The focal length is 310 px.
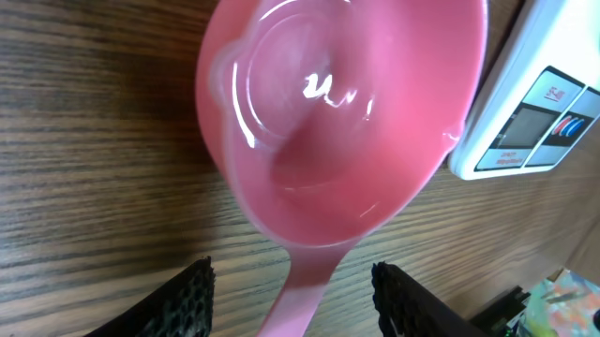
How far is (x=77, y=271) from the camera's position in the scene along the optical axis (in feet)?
0.269

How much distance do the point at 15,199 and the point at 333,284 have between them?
135 mm

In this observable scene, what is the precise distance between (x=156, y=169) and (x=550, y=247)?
64.1 centimetres

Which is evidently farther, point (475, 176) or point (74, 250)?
point (475, 176)

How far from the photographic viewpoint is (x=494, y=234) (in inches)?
11.29

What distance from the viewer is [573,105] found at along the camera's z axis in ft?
0.575

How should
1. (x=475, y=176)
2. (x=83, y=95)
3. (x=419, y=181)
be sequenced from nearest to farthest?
(x=83, y=95), (x=419, y=181), (x=475, y=176)

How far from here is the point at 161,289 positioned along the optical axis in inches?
2.81

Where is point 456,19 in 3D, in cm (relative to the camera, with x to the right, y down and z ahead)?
(3.7, -3.6, 7.3)

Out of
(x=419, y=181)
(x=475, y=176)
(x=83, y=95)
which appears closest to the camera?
(x=83, y=95)

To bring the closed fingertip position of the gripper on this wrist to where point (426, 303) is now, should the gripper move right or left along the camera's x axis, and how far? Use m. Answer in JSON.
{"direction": "right", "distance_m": 0.029}

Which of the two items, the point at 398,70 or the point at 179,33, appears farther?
the point at 398,70

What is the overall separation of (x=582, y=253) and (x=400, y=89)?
978 millimetres

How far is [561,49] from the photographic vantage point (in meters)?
0.129

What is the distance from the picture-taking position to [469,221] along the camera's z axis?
0.759ft

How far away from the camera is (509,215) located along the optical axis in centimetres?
28.6

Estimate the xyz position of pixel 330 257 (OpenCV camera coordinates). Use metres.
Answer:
(0.008, 0.023, 0.080)

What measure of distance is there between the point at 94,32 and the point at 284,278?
0.369 feet

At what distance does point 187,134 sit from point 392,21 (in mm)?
64

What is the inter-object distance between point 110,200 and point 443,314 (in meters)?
0.084

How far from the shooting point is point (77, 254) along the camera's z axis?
8.0 centimetres

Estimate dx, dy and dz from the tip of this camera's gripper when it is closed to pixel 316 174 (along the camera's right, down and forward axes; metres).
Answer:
(0.006, -0.032, 0.002)

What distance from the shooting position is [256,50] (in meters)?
0.076

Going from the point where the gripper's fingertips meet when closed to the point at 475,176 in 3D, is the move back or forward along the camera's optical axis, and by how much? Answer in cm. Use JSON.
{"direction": "forward", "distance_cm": 6.5}

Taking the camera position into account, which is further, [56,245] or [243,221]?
[243,221]

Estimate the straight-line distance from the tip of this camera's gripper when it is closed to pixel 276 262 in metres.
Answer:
0.033

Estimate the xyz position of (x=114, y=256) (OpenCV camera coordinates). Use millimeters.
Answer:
(-53, 25, 86)
